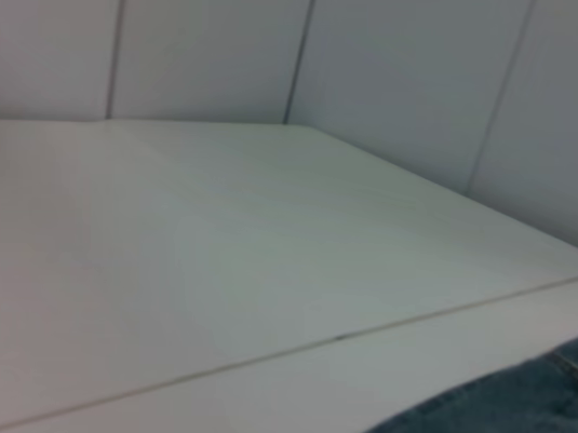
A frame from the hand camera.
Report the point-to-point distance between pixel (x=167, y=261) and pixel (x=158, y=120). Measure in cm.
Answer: 51.9 centimetres
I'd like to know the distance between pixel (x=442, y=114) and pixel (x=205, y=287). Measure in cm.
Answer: 61.6 centimetres
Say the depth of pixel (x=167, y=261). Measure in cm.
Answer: 56.1 centimetres
